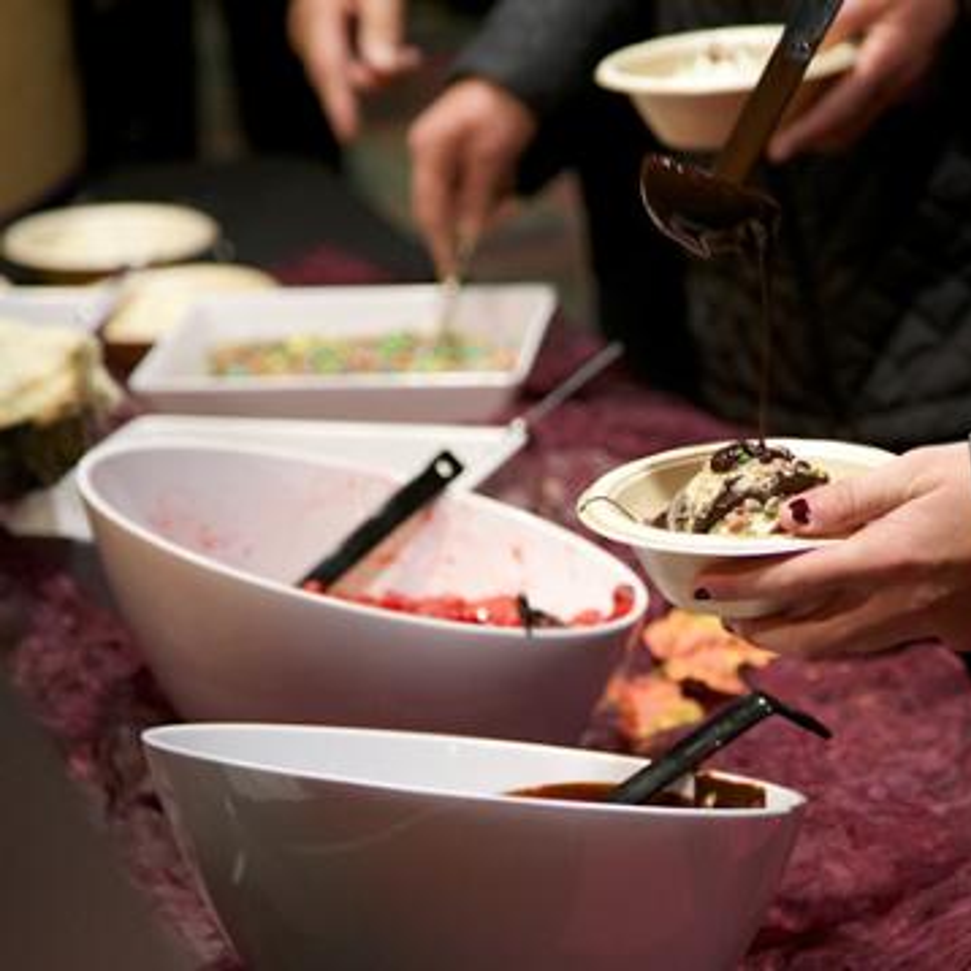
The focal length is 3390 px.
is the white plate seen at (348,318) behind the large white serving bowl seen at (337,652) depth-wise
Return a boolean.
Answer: True
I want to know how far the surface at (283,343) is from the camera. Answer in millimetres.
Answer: The camera is 2247 millimetres from the surface at (283,343).
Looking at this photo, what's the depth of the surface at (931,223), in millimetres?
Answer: 2161 millimetres from the camera.
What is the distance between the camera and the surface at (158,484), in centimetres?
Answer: Approximately 175.1 centimetres.
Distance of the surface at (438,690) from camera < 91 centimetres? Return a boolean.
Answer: False
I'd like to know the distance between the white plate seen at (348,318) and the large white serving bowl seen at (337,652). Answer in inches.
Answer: Straight line: 28.8 inches.
